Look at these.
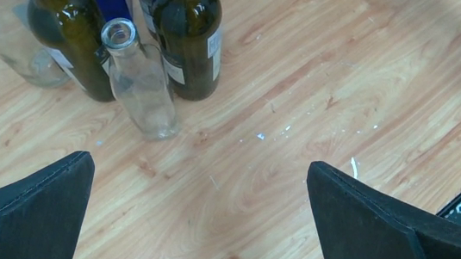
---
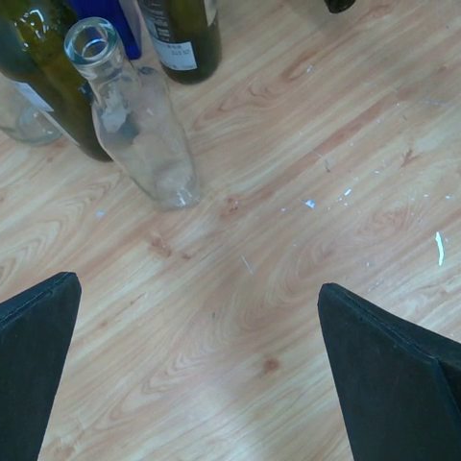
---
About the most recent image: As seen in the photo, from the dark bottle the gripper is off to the right.
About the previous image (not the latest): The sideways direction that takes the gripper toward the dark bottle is left.
